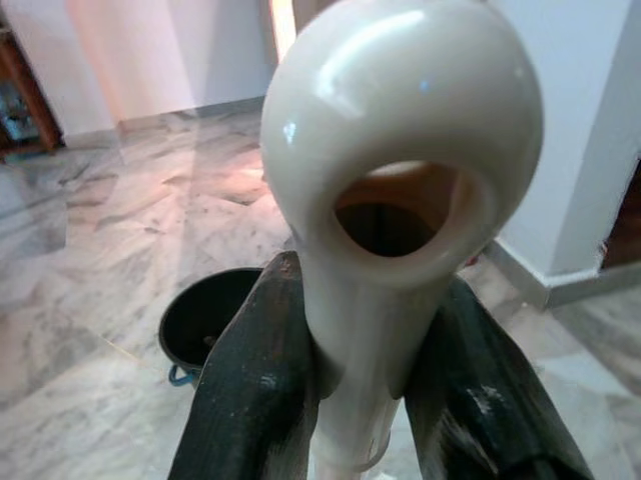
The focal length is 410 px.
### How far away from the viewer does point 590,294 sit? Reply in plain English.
The distance between the lens and point 590,294 is 102.2 centimetres.

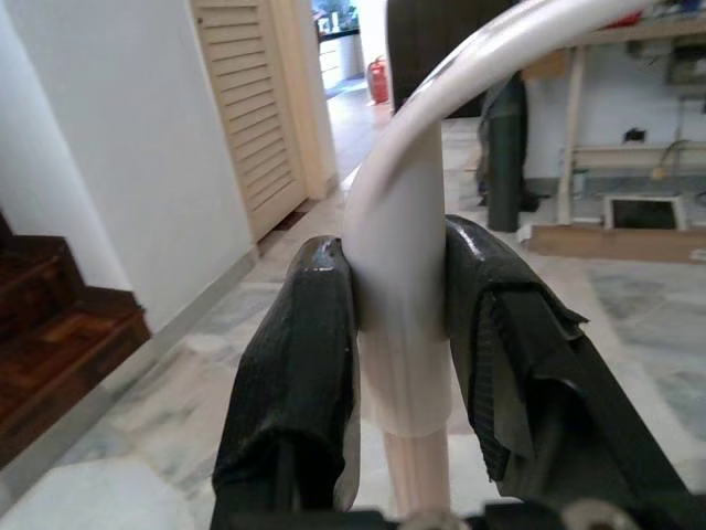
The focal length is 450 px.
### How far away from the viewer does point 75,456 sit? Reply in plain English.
The distance between the lens and point 75,456 is 99.6 centimetres.

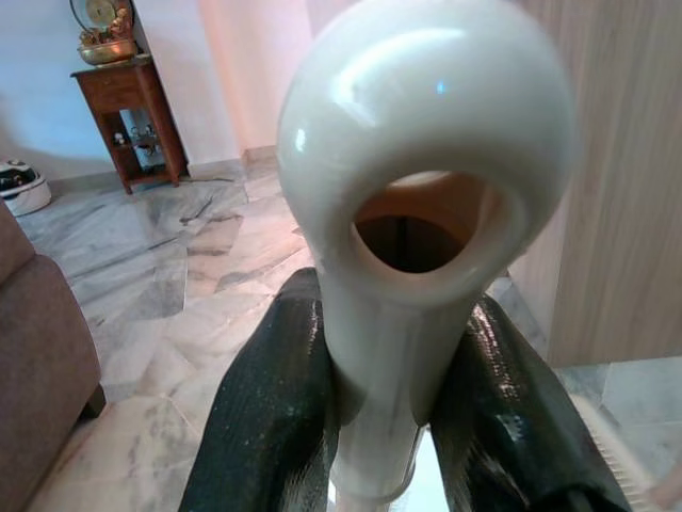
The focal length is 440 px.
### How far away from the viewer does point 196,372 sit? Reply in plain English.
The distance between the lens and point 196,372 is 109.0 centimetres.

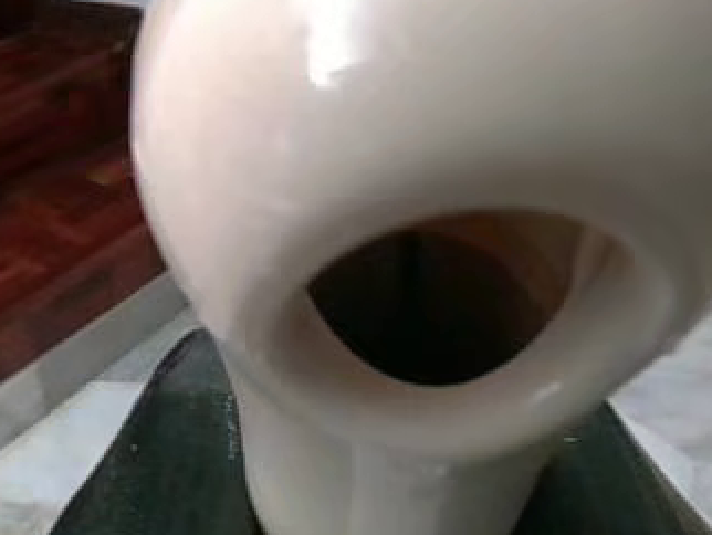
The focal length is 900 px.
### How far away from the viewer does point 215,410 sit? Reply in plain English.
The distance between the lens and point 215,410 is 7.0 centimetres.

